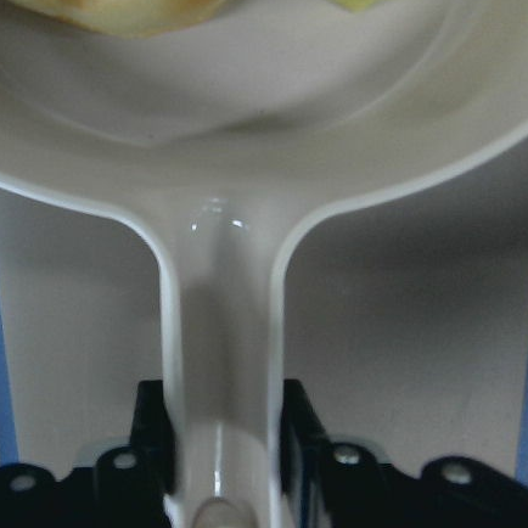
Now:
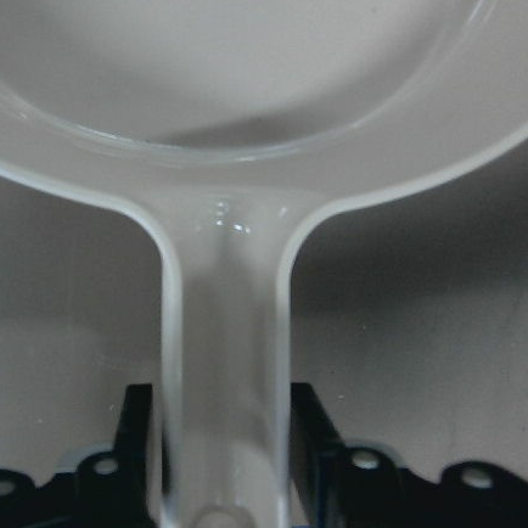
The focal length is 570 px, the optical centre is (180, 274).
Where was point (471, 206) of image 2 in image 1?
[421, 317]
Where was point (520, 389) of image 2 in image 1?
hidden
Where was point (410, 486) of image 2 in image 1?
on the gripper
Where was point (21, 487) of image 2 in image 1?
on the gripper
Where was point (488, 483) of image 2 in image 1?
on the gripper
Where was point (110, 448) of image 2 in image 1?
on the gripper
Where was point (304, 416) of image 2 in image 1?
on the gripper
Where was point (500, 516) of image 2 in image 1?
on the gripper
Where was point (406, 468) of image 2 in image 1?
on the gripper
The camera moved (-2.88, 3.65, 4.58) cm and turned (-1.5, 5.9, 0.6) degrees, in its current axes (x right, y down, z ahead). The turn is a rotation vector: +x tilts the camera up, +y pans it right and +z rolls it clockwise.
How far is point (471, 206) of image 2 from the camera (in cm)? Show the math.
Same point in image 1: (421, 317)
Lens distortion: small
Corrected for the turn = (421, 317) rotated by (1.5, -5.9, -0.6) degrees = (354, 299)
Parallax in x = 354 - 471 = -117 px
Pixels from centre = 354 - 180 = 174 px
Depth = (focal length · move right - pixels from centre · move ahead) / parallax = (570 · (-2.88) - 174 · 4.58) / (-117) = (-1641.6 - 796.92) / (-117) = -2438.52 / (-117) = 20.8 cm
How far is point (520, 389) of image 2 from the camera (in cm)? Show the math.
Same point in image 1: hidden, so can't triangulate
Estimated depth ≈ 23.1 cm
